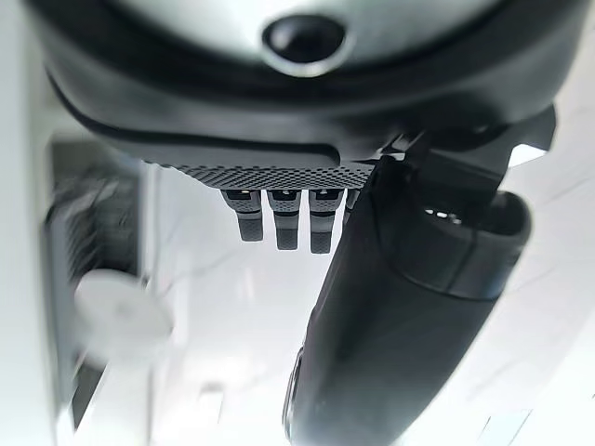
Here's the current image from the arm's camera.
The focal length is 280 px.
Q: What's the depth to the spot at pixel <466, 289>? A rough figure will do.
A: approximately 60 millimetres
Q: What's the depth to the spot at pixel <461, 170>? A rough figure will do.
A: approximately 60 millimetres
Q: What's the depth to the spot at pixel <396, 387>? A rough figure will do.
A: approximately 71 millimetres
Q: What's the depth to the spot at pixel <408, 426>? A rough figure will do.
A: approximately 76 millimetres
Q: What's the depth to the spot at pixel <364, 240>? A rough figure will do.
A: approximately 68 millimetres
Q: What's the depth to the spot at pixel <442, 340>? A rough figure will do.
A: approximately 66 millimetres
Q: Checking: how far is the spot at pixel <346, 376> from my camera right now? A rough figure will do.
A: approximately 72 millimetres
